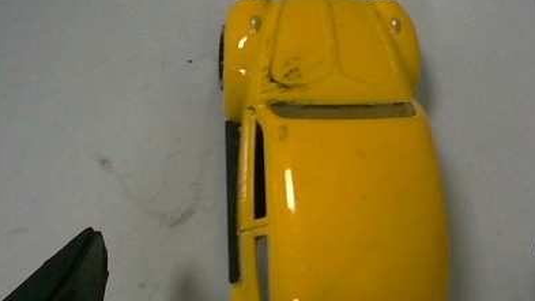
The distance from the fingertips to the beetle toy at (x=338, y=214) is 1.0 centimeters.
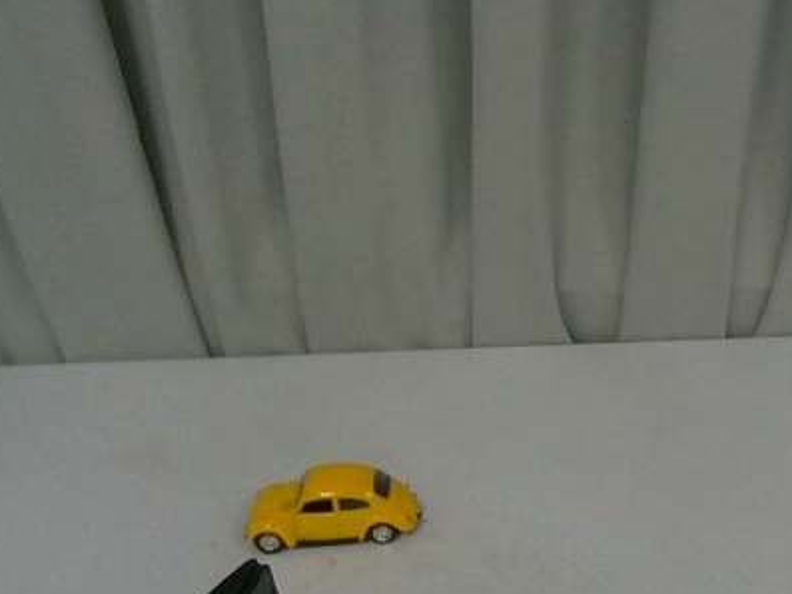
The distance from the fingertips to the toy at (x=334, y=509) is 37.4 centimeters.
